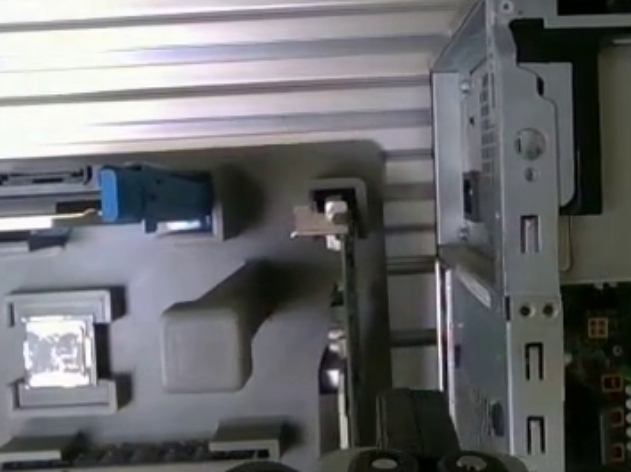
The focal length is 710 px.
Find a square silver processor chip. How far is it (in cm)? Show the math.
Position in the image: (59, 351)
Edge pixels: (58, 315), (61, 388)
Span in pixels = sqrt((61 - 58)^2 + (388 - 315)^2) = 73 px
Physical span: about 3.8 cm
Distance = focal length * physical span / span in pixels = 710 * 3.8 / 73 = 37.0 cm
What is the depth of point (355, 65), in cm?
37.7
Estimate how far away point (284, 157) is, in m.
0.372
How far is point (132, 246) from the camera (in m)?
0.369
